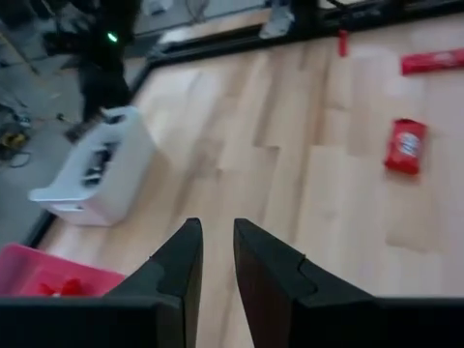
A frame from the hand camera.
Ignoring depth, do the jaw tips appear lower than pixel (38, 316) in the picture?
No.
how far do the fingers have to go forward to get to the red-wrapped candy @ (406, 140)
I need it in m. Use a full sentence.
The approach-axis offset between the TCP and the red-wrapped candy @ (406, 140) is 0.262 meters.
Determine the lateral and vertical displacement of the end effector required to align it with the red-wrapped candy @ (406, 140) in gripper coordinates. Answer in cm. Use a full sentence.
The sideways and vertical offset from the gripper's axis to the red-wrapped candy @ (406, 140) is 24.4 centimeters to the right and 2.9 centimeters down.
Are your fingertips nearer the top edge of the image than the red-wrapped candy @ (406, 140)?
No.
